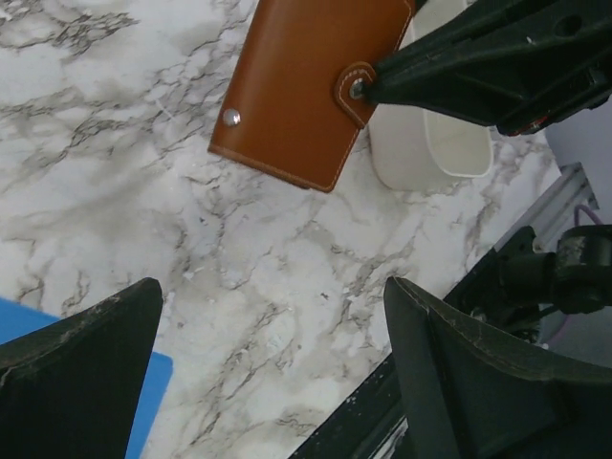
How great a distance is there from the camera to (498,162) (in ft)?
1.945

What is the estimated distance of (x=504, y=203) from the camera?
58.5 centimetres

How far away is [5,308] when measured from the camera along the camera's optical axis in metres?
0.251

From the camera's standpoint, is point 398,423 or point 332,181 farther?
point 398,423

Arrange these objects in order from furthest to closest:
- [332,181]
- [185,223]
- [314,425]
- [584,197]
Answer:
[584,197] > [314,425] > [185,223] > [332,181]

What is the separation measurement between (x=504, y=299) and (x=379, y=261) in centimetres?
20.8

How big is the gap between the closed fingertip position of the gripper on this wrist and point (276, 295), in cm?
21.8

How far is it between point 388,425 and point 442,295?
15.9 cm

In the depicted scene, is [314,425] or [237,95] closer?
[237,95]

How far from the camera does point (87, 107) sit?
29.9cm

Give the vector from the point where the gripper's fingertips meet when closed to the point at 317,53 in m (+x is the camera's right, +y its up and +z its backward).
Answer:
(0.016, 0.096, -0.028)

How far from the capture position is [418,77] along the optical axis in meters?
0.185

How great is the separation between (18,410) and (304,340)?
0.315 meters

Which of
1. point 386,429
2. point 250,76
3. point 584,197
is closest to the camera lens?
point 250,76

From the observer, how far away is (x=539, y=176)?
65.1cm

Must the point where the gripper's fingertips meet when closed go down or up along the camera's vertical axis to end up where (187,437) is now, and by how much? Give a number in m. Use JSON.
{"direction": "down", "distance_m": 0.134}

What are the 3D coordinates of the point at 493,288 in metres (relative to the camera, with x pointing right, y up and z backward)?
(0.237, -0.074, -0.527)

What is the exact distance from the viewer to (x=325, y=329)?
38.6 centimetres

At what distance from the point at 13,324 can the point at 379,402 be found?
31.9 centimetres

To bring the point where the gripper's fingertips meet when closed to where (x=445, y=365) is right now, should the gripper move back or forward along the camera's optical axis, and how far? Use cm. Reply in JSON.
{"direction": "back", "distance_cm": 5.4}

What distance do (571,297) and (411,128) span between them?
10.03 inches

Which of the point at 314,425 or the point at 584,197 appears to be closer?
the point at 314,425

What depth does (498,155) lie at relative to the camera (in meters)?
0.595

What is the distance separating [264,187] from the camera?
0.373 m

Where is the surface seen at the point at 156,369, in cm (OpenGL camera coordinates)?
(-10.9, -10.2, -29.6)

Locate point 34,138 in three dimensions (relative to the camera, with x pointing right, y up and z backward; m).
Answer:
(-0.186, 0.063, -0.277)

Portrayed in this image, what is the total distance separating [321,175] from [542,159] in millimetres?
594
